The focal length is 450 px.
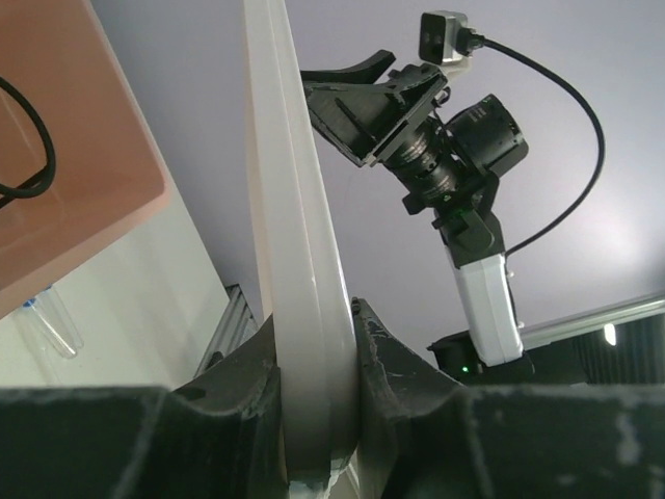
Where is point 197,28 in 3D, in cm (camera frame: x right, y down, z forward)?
(-22.5, -36.8, 73.9)

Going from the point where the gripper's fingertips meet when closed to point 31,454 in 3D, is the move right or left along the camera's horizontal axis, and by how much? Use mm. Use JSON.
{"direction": "left", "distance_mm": 18}

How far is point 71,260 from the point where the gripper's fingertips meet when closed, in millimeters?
191

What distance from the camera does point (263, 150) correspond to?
13.0cm

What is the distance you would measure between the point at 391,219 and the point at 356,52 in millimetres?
306

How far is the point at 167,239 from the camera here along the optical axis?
0.694 metres

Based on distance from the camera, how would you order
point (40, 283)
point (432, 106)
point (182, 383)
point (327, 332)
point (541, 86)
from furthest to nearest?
point (541, 86) → point (182, 383) → point (432, 106) → point (40, 283) → point (327, 332)

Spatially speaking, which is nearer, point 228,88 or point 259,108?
point 259,108

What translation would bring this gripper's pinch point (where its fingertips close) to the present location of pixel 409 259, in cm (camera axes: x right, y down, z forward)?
(15.7, 0.2, 74.9)

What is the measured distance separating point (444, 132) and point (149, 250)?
434 millimetres

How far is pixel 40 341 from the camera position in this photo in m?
0.398

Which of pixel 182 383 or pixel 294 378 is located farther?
pixel 182 383

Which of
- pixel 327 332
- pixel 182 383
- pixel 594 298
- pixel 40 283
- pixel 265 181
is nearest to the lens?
pixel 327 332

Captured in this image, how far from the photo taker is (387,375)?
82 millimetres

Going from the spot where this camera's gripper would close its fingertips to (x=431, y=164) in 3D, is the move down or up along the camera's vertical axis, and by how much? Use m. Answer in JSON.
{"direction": "up", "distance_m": 0.099}

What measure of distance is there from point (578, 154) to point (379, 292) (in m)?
0.455

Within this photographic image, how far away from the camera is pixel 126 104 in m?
0.392

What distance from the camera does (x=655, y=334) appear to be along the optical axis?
2.996 m

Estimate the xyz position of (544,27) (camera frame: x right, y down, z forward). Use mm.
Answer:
(352, -368, 739)

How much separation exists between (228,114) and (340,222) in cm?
28.6

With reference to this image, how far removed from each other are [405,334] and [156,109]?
662 mm

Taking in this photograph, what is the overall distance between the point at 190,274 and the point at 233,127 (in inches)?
10.84

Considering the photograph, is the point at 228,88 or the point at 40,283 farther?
the point at 228,88

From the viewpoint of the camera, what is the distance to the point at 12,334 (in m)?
0.374

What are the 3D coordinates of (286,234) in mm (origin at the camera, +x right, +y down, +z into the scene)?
(-12, -4, 112)

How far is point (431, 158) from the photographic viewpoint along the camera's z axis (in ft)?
1.389

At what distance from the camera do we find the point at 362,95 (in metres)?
0.355
